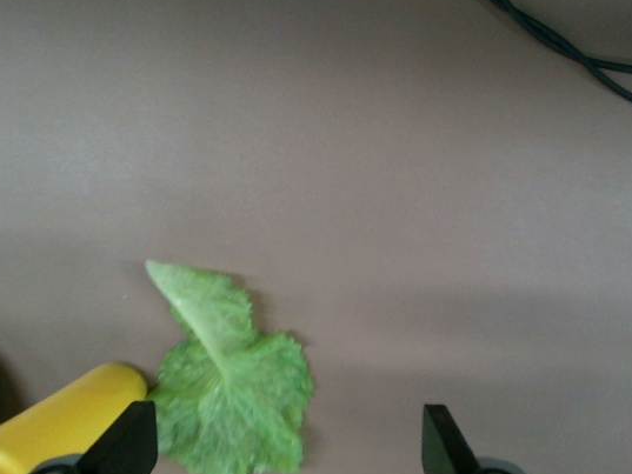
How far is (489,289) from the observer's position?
323 millimetres

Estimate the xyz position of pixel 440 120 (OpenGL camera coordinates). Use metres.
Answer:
(0.088, 0.082, -0.320)

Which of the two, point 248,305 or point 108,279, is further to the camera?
point 108,279

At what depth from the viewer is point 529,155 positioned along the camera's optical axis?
32.0cm

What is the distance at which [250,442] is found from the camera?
313 millimetres

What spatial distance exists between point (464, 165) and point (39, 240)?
307mm

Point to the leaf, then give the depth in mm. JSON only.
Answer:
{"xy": [230, 386], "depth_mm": 308}

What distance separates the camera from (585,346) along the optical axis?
32.3 cm

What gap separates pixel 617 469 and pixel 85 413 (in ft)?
1.204

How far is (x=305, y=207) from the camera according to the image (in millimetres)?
323

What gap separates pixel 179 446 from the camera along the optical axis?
1.054 ft

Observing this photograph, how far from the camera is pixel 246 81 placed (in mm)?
321

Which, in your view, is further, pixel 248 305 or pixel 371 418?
pixel 371 418

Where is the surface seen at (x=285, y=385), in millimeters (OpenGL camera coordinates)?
(-21, -104, -317)

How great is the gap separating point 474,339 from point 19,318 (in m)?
0.329

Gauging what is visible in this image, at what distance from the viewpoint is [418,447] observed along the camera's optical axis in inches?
12.90

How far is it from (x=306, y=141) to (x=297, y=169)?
21 mm
